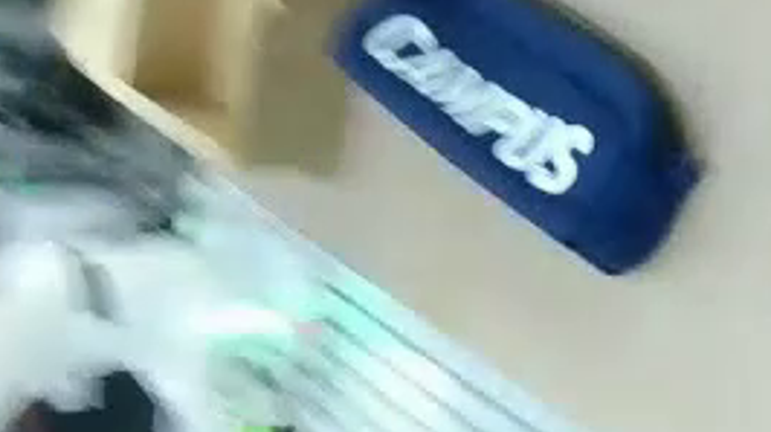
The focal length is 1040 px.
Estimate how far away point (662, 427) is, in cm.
51.4
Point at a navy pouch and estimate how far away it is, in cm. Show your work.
Location: (520, 97)
Edge pixels: (469, 176), (579, 27)
Span in the image = √((579 - 469)² + (176 - 27)²) = 185 px
True span ≈ 9.6 cm
Depth = focal length · true span / span in the image = 1040 · 9.6 / 185 = 54.0 cm
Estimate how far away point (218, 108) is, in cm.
77.6
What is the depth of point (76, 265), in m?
0.855
